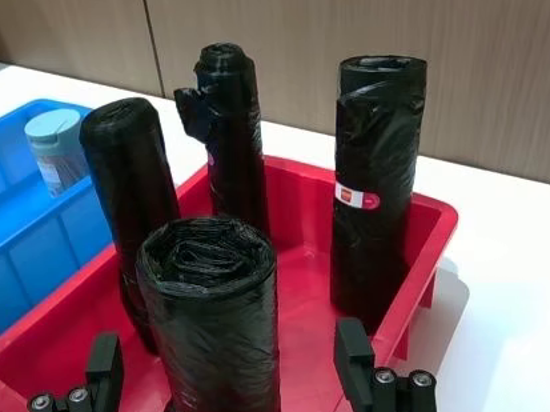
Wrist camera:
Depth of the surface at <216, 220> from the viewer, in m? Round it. Approximately 0.19 meters
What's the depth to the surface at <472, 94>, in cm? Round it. Approximately 46 centimeters
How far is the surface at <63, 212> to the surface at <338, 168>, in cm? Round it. Approximately 20 centimeters
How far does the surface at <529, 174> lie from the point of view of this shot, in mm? Approximately 474 millimeters
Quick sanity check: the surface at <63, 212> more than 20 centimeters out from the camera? Yes
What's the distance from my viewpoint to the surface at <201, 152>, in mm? Approximately 546 millimeters
